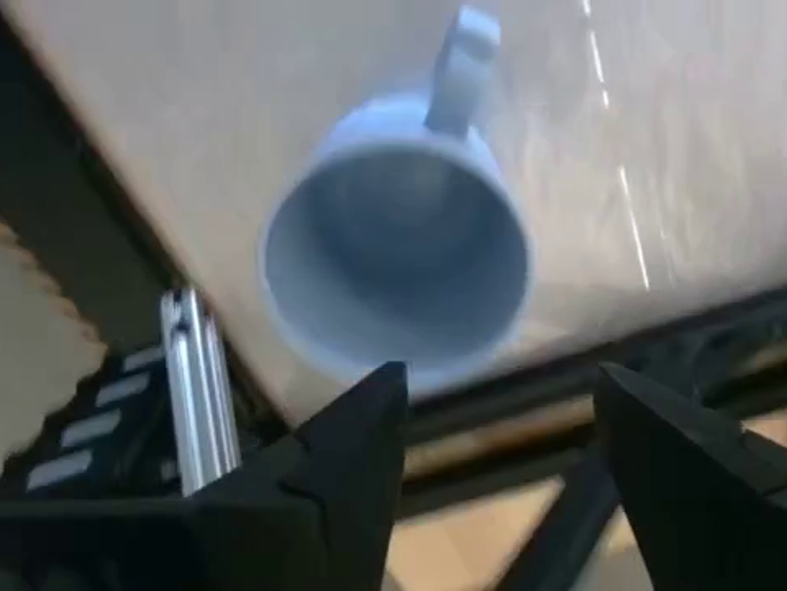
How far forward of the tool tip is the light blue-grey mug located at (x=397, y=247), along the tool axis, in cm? Estimated 14.5cm.
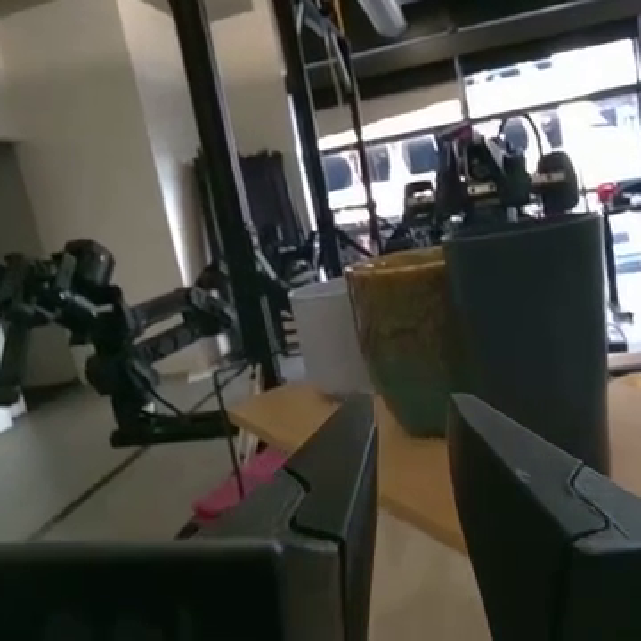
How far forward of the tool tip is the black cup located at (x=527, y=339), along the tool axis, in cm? Estimated 14.5cm.
